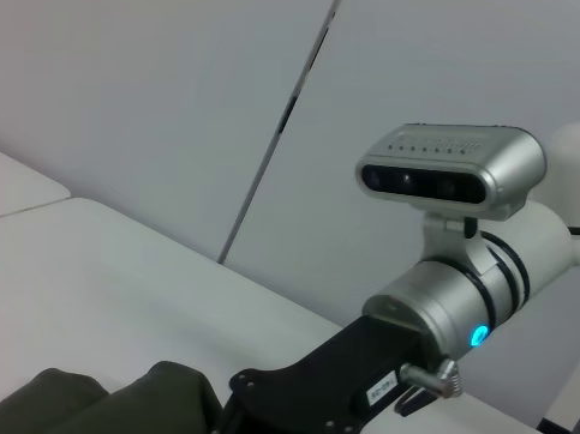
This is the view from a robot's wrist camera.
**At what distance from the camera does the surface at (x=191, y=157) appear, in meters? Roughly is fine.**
0.80 m

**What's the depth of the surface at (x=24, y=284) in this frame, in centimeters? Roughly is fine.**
57 cm

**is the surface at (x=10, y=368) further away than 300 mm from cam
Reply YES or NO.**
YES

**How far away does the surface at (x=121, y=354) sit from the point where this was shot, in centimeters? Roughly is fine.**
54 cm

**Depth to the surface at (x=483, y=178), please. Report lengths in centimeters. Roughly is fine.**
36 cm

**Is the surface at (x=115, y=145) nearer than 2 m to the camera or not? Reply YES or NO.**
YES

